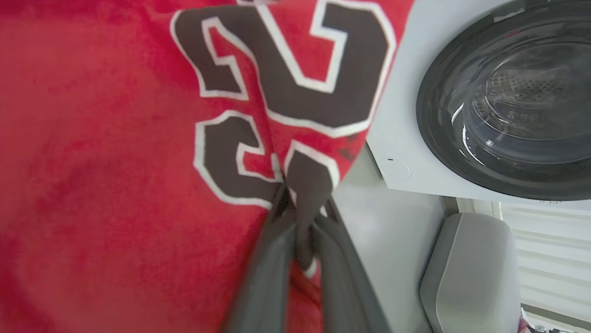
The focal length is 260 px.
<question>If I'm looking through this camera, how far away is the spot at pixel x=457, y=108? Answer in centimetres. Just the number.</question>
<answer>53.5</answer>
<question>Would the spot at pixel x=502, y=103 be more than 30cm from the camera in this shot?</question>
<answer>Yep</answer>
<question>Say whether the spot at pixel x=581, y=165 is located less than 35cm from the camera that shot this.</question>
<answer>Nope</answer>
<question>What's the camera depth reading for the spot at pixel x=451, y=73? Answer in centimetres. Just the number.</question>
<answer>49.0</answer>
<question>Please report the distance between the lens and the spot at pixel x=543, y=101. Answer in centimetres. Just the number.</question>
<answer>44.9</answer>
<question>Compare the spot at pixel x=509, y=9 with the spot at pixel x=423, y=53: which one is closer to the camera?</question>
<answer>spot at pixel x=509, y=9</answer>
